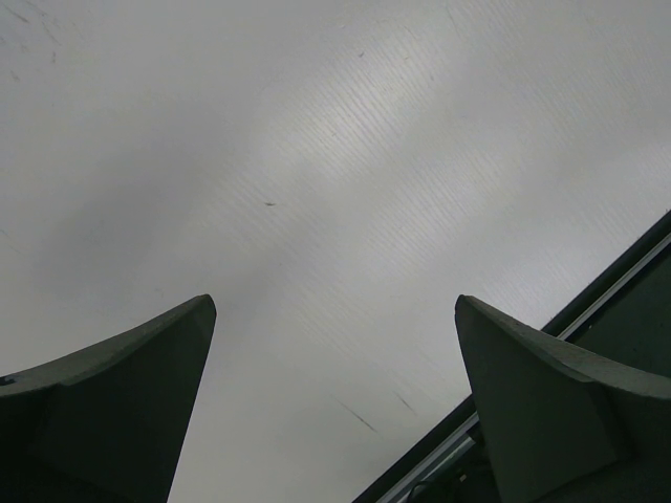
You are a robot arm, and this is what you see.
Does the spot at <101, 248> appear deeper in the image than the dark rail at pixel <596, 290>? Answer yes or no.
No.
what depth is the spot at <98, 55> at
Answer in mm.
280 mm.
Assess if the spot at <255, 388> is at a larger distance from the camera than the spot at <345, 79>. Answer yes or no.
Yes.
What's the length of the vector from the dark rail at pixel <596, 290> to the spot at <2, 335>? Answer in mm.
520 mm.
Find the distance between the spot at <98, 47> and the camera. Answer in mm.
279 mm.
